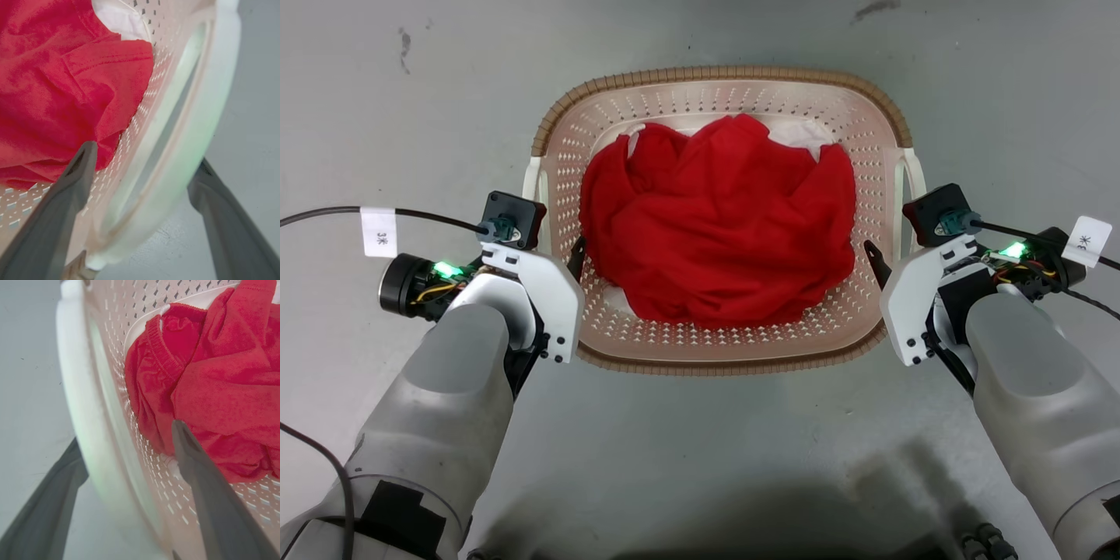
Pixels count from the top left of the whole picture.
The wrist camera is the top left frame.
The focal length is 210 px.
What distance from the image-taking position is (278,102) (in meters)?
0.255

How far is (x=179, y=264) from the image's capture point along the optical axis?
10.35 inches

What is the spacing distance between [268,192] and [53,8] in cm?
31.9

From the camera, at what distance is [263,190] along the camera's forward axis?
0.888ft

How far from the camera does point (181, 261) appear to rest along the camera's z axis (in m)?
0.262

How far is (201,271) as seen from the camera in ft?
0.861

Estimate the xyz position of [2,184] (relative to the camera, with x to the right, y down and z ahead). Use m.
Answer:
(-0.112, 0.036, 0.171)

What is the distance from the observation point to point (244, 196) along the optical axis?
27.0cm

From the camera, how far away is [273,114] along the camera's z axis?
10.14 inches

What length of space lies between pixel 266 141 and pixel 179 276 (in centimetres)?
19.7

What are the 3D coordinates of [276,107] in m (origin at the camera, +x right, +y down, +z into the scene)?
(0.162, -0.039, 0.256)

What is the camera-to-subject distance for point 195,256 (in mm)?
260

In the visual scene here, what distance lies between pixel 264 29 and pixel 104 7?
0.597ft

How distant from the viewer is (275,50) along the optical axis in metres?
0.245

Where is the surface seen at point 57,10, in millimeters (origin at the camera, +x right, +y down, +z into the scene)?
(-81, -126, 201)

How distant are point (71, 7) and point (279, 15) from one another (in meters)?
0.229

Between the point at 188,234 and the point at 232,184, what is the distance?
0.272 ft
